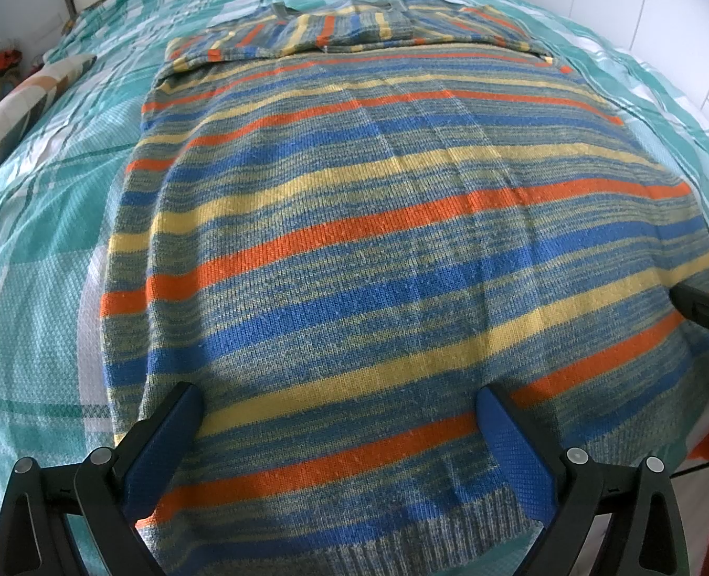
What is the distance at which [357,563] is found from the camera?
0.254ft

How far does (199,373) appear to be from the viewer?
10.4 cm

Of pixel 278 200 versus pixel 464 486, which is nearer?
pixel 464 486

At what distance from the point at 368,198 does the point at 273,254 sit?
4.4cm

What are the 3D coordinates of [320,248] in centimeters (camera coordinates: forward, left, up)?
(12.0, 1.2, 1.5)

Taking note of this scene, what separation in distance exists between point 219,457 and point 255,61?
27.5 cm

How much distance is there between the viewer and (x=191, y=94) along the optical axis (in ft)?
0.633

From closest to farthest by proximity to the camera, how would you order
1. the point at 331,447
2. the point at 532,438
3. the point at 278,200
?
the point at 532,438, the point at 331,447, the point at 278,200

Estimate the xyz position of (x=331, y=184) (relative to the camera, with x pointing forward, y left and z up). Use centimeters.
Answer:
(13.2, 1.0, 4.4)

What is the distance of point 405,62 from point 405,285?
180 mm

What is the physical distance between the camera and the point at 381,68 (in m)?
0.184

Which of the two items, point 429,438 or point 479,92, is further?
point 479,92

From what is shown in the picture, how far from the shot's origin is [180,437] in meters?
0.083

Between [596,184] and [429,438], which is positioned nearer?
[429,438]

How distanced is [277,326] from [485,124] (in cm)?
15.0

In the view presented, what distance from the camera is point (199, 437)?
9.6 centimetres

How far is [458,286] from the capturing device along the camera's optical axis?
0.116 metres

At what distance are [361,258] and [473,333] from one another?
49mm

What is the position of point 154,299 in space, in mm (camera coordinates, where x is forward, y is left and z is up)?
(112, 80, -4)

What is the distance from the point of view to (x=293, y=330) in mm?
109

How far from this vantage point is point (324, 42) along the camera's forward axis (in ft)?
0.702

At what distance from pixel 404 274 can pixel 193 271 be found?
0.083 meters

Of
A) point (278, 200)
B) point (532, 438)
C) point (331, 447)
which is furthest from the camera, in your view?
point (278, 200)
